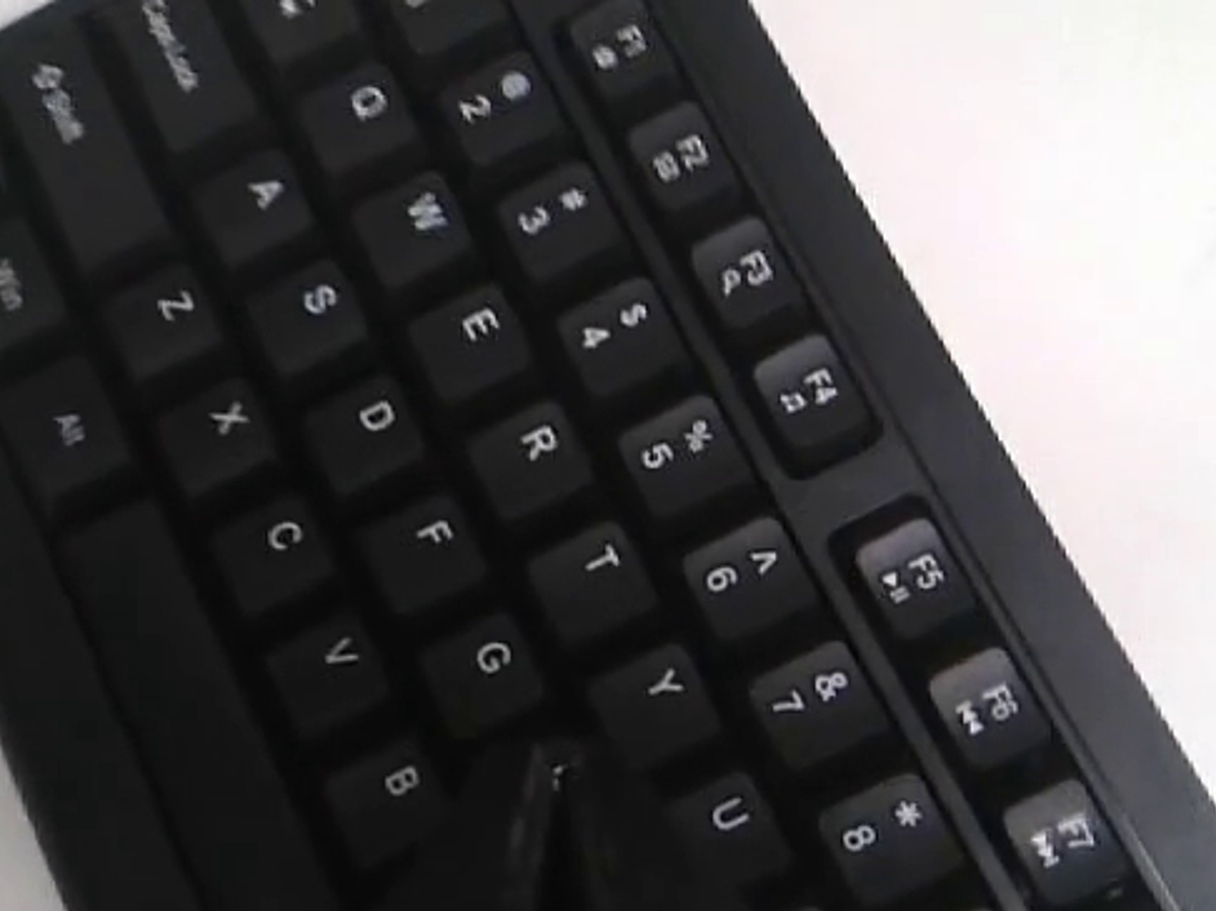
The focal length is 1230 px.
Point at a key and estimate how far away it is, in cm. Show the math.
Pixel: (63, 113)
Opposite edges: (32, 170), (124, 129)
Apparent span = √((124 − 32)² + (170 − 129)²) = 101 px
True span ≈ 1.5 cm
Distance from the camera = focal length × true span ÷ apparent span = 1230 × 1.5 ÷ 101 = 18.3 cm
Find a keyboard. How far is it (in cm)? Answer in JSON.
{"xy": [396, 386], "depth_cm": 17.3}
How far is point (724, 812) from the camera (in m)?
0.160
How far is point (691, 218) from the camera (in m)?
0.171
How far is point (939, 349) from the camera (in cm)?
16.8
